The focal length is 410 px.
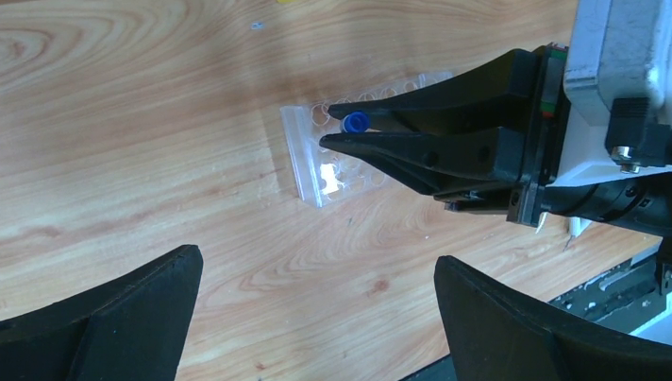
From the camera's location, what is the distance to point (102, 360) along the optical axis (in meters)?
0.080

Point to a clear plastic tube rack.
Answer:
(323, 173)

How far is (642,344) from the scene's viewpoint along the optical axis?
0.073 m

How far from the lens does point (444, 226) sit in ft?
1.314

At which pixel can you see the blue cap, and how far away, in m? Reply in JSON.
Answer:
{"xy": [357, 122], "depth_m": 0.243}

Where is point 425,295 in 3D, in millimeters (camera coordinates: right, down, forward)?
(89, 105, 410)

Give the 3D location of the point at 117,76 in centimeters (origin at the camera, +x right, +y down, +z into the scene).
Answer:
(-14.2, -7.4, 25.9)

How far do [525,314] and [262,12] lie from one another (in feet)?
0.883

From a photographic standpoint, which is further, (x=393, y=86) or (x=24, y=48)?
(x=393, y=86)

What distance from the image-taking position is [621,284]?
55.1cm

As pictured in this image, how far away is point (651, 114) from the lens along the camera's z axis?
4.84 inches

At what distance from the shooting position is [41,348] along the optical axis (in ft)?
0.204

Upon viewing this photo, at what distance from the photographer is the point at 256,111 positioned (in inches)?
11.90

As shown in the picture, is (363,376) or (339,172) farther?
(363,376)

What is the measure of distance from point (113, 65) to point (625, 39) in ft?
0.875

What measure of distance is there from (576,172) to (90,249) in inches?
11.42

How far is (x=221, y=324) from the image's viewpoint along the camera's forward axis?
32.4 centimetres

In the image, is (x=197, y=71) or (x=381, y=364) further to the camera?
(x=381, y=364)

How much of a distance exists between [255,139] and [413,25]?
16.2 centimetres
